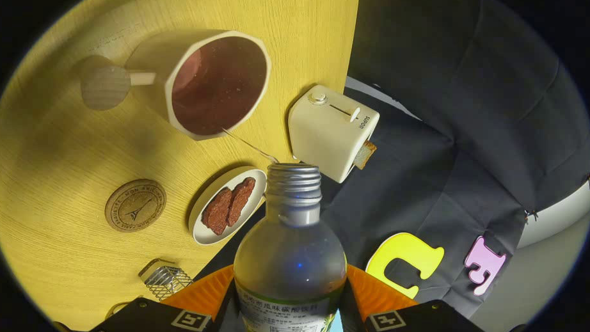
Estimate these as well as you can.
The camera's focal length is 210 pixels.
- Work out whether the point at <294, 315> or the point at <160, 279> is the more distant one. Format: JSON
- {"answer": "point at <160, 279>"}
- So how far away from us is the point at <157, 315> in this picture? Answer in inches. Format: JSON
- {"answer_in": 2.0}
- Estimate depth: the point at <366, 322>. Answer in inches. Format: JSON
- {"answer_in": 2.4}
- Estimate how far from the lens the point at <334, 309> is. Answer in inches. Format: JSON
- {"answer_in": 3.7}
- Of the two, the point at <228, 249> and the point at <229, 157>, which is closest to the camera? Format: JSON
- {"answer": "point at <229, 157>"}
